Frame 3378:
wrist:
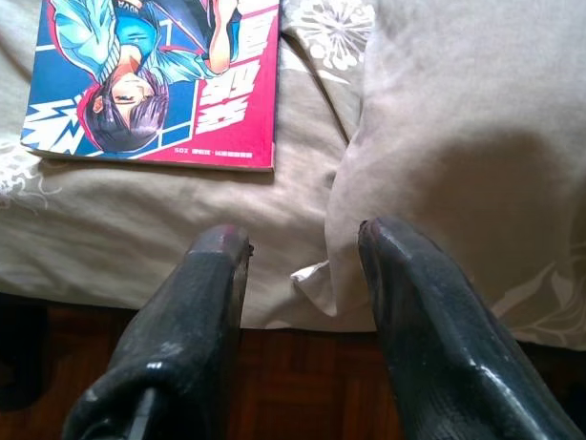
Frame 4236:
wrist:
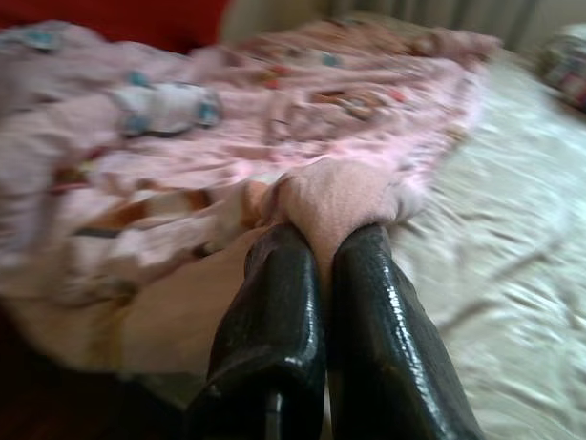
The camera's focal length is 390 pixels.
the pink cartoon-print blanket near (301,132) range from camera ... 66.2cm
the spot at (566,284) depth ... 53.4cm
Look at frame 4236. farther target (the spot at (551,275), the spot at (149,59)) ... the spot at (149,59)
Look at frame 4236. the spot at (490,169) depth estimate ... 74.7cm
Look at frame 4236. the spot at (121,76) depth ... 62.4cm
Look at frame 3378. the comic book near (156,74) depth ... 23.8cm
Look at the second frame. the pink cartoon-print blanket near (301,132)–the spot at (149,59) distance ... 33.2cm
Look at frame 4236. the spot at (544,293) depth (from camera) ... 51.3cm
